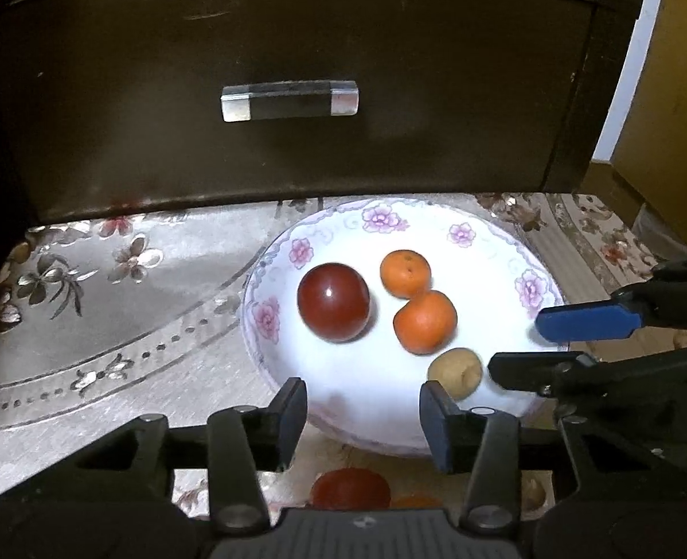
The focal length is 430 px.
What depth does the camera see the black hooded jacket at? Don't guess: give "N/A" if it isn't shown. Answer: N/A
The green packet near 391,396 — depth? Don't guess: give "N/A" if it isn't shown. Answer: N/A
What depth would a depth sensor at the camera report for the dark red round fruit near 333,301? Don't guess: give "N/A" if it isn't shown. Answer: About 220 millimeters.
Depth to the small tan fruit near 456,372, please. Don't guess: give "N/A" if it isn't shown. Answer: About 202 millimeters.
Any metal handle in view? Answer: Yes.
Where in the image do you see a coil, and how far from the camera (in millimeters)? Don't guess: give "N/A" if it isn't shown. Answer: N/A
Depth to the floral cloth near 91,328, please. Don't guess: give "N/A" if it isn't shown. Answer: About 241 millimeters.
